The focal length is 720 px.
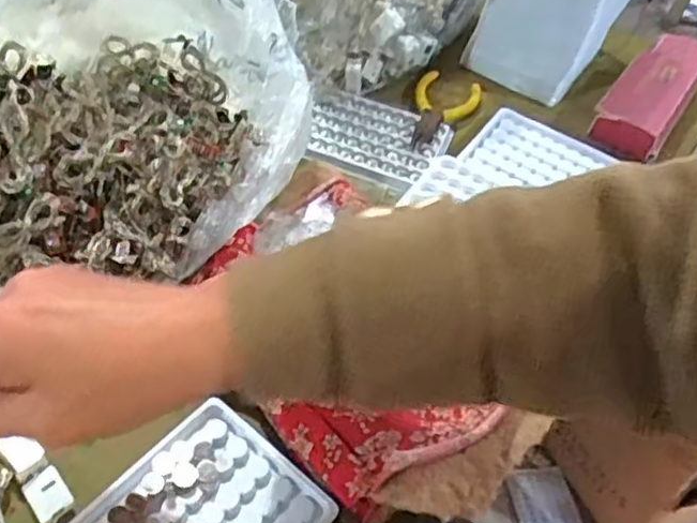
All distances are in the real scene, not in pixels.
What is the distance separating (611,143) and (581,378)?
1.190 feet

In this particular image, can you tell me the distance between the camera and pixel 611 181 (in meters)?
0.31

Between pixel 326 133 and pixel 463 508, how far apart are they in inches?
12.12

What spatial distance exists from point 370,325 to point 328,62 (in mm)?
362

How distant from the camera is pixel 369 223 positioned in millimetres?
321

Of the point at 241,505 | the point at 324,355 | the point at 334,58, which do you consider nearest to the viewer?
the point at 324,355

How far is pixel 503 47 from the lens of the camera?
634 mm

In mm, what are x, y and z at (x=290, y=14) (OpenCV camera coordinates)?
(-44, -186, 533)

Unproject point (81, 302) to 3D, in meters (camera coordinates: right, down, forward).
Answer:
(-0.110, 0.017, 0.290)

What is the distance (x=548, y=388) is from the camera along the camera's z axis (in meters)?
0.31

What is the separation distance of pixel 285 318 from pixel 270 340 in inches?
0.40

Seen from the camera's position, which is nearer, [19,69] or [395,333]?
[395,333]

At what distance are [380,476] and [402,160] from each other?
0.887ft

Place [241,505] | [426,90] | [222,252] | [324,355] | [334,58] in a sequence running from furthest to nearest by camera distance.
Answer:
[426,90]
[334,58]
[222,252]
[241,505]
[324,355]

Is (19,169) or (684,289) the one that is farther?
(19,169)

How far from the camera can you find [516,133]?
61.4cm

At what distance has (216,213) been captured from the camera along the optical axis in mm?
449

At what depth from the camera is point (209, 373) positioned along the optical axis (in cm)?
28.4

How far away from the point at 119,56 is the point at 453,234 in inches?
12.34

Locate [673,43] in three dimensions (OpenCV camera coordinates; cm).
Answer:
(28.9, -19.7, 67.4)

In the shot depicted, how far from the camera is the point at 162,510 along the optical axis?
368 millimetres

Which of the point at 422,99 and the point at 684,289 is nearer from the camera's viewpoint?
the point at 684,289

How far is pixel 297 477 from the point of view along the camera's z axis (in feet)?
1.28
